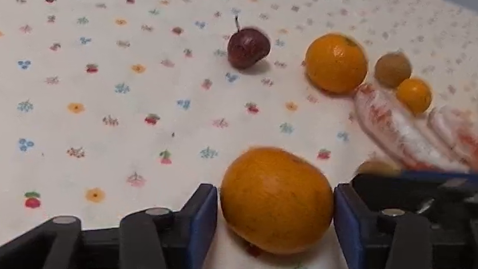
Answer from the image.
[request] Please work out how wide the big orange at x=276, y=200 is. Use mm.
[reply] The width of the big orange at x=276, y=200 is 41 millimetres.
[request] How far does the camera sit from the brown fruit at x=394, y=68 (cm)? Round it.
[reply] The camera sees the brown fruit at x=394, y=68 at a depth of 30 centimetres.
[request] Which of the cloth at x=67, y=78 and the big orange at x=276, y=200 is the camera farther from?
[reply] Between the cloth at x=67, y=78 and the big orange at x=276, y=200, the more distant from the lens is the cloth.
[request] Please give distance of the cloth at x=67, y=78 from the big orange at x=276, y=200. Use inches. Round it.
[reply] In the real scene, the cloth at x=67, y=78 and the big orange at x=276, y=200 are separated by 5 inches, point to point.
